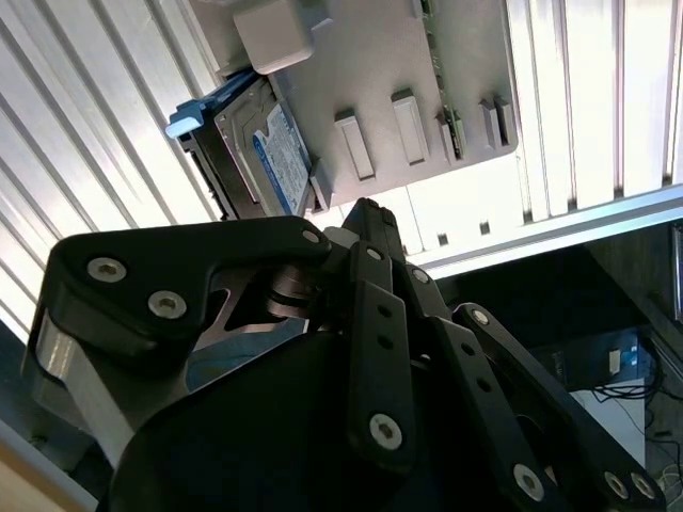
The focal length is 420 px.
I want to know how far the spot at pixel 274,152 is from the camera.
264 mm

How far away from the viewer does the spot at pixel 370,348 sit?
80 mm

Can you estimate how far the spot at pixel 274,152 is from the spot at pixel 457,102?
157 mm

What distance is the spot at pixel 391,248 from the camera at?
134 mm

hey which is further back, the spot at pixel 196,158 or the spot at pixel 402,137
the spot at pixel 402,137

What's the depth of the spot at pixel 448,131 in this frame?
322 mm

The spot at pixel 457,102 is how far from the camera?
328 mm

